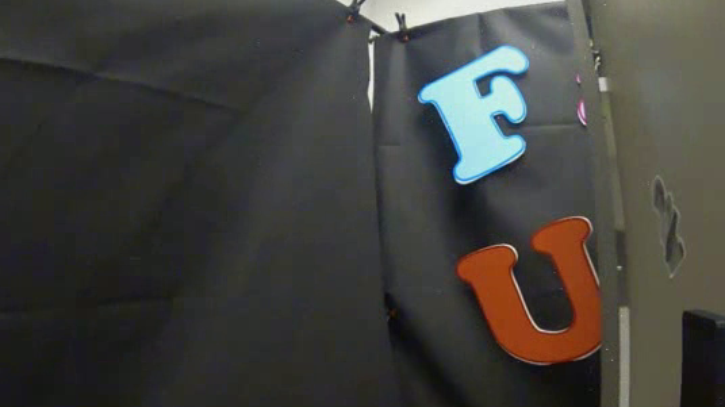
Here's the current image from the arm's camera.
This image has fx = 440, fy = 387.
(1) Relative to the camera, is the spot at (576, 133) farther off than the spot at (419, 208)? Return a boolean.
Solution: False
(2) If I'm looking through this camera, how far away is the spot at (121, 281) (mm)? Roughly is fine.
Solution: About 517 mm.
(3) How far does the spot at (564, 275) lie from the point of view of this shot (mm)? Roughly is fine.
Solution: About 738 mm.
